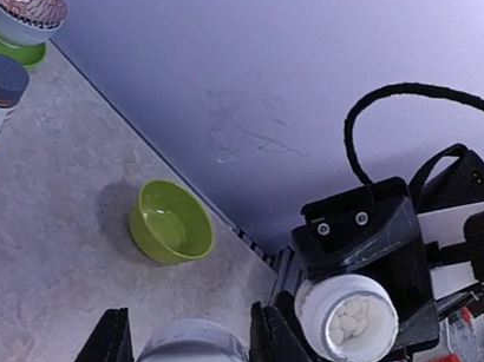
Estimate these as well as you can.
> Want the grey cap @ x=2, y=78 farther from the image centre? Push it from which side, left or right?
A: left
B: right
B
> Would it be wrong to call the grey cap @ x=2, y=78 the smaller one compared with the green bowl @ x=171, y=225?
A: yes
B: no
B
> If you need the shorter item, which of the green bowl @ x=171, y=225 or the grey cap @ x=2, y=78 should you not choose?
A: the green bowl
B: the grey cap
A
